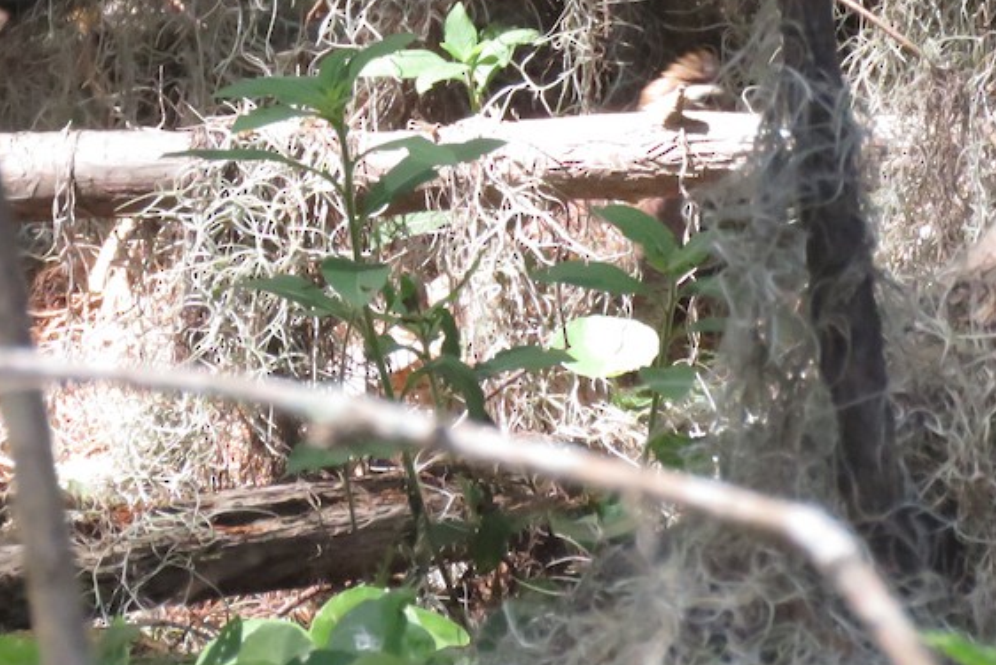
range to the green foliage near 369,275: 2.97 metres
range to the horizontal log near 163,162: 3.82 metres
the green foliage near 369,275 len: 0.57 metres
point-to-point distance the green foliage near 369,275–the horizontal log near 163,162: 0.90 metres
